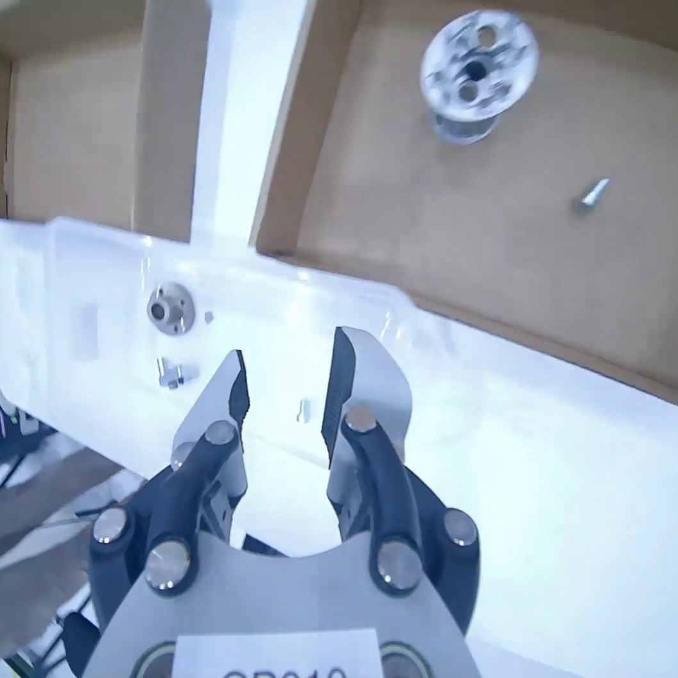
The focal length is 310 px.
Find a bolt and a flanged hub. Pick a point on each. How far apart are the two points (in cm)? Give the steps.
Bolt: pixel (592, 191), depth ≈ 19.1 cm
Flanged hub: pixel (171, 310), depth ≈ 31.7 cm
Gap in the image plane ≈ 33.7 cm
Depth gap = 31.7 − 19.1 = 12.6 cm
Total distance = √(gap in the image plane² + depth gap²) = √(33.7² + 12.6²) = 36.0 cm
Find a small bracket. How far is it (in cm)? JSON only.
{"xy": [177, 373], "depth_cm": 34.0}
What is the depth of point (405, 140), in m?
0.226
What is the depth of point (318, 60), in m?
0.193
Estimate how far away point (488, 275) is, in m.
0.224
